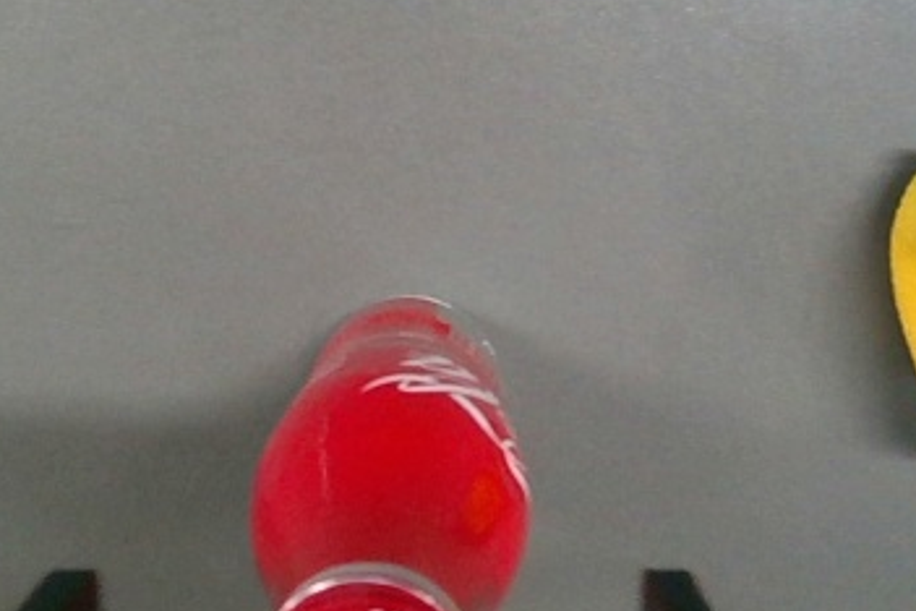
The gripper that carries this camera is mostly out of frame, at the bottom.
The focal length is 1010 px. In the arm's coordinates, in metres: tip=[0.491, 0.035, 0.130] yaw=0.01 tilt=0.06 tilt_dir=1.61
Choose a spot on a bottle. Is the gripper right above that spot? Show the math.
Bottle: pixel (377, 523)
Spot straight below the gripper: (358, 597)
Gap right in the image ≈ 0.004 m
Gap up in the image ≈ 0.014 m
Image right, in the arm's axes = (cos(yaw), sin(yaw)) = (cos(0.01), sin(0.01)) = (1.000, 0.010)
Image up, in the arm's axes = (-sin(yaw), cos(yaw)) = (-0.010, 1.000)
Move = gap right × image right + gap up × image up = 0.004 × (1.000, 0.010) + 0.014 × (-0.010, 1.000) = (0.004, 0.014) m
Goal = tip + move = (0.491, 0.035) + (0.004, 0.014) = (0.495, 0.049) m
Distance to move = √(0.004² + 0.014²) = 0.015 m
Lined up (within 0.02 m)? 0.015 < 0.02, so yes
